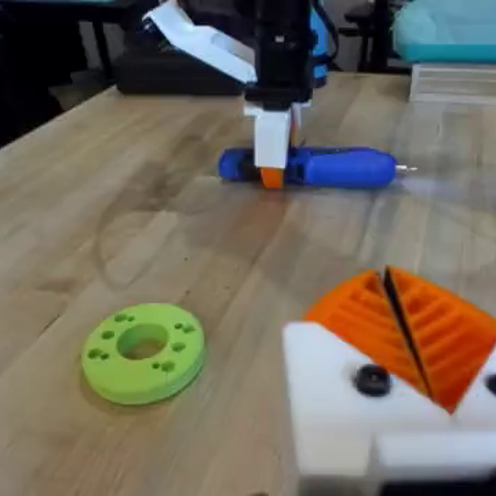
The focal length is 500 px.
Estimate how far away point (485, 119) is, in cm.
73.3
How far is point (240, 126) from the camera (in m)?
0.76
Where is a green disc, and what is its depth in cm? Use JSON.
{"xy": [145, 345], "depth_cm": 38.8}
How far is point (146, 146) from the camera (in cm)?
70.5
